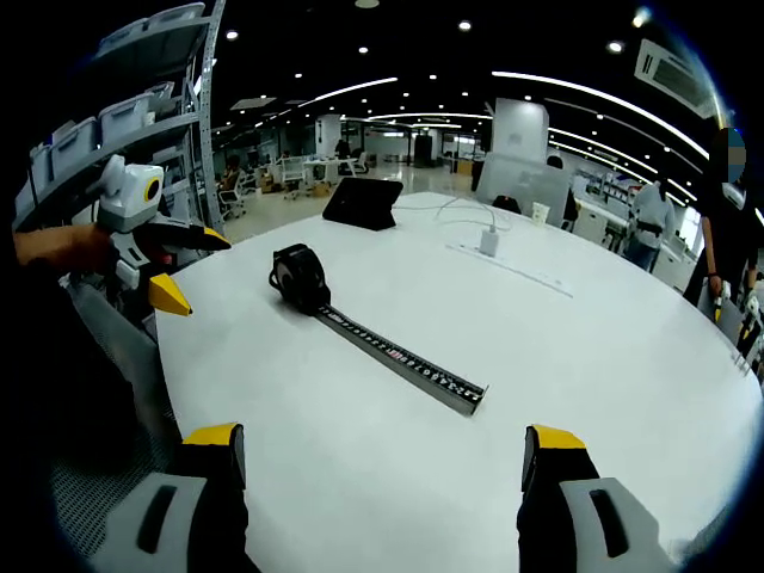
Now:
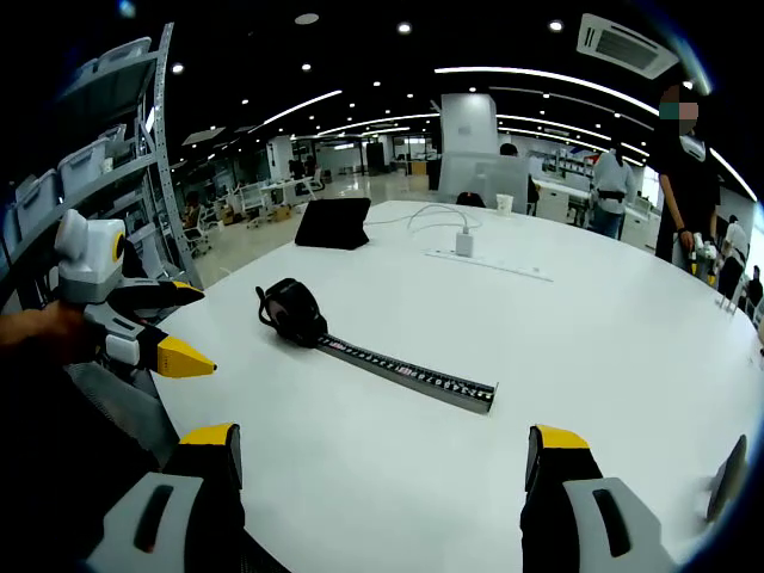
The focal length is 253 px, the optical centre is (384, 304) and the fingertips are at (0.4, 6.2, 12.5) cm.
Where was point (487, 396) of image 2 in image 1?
[473, 397]
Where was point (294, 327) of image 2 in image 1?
[296, 292]
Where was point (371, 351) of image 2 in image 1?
[367, 329]
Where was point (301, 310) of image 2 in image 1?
[306, 277]
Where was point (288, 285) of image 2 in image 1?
[298, 250]
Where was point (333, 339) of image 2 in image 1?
[333, 311]
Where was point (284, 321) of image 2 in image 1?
[288, 285]
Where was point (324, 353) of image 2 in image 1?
[321, 323]
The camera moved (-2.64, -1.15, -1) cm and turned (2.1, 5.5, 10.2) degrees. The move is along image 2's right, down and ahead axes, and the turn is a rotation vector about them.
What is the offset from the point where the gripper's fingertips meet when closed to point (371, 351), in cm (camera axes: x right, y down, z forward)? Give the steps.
In image 1: (367, 329)
Lens distortion: small
With the camera's turn undone = (367, 329) rotated by (-2.1, -5.5, -10.2) degrees = (348, 344)
Parallax in x = 348 - 371 = -23 px
Pixels from centre = 348 - 384 = -36 px
Depth = (focal length × move right - pixels from centre × move ahead) / parallax = (253 × (-2.64) - (-36) × (-1)) / (-23) = (-667.92 - 36) / (-23) = -703.92 / (-23) = 30.6 cm
Right of the camera = (x - centre x) × depth / focal length = (371 - 384) × 30.6 / 253 = -1.6 cm
Down from the camera = (y - centre y) × depth / focal length = (351 - 304) × 30.6 / 253 = 5.7 cm
Offset = (right, down, depth) - fingertips = (-1.6, 5.7, 30.6) - (0.4, 6.2, 12.5) = (-2.0, -0.5, 18.1) cm
Between the fingers? no
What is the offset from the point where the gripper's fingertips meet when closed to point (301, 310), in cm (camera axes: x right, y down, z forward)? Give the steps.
In image 1: (306, 277)
Lens distortion: small
With the camera's turn undone = (306, 277) rotated by (-2.1, -5.5, -10.2) degrees = (276, 302)
Parallax in x = 276 - 301 = -25 px
Pixels from centre = 276 - 384 = -108 px
Depth = (focal length × move right - pixels from centre × move ahead) / parallax = (253 × (-2.64) - (-108) × (-1)) / (-25) = (-667.92 - 108) / (-25) = -775.92 / (-25) = 31.0 cm
Right of the camera ≈ -10.6 cm
Down from the camera ≈ 0.8 cm
Offset = (right, down, depth) - fingertips = (-10.6, 0.8, 31.0) - (0.4, 6.2, 12.5) = (-11.0, -5.4, 18.5) cm
Between the fingers? no
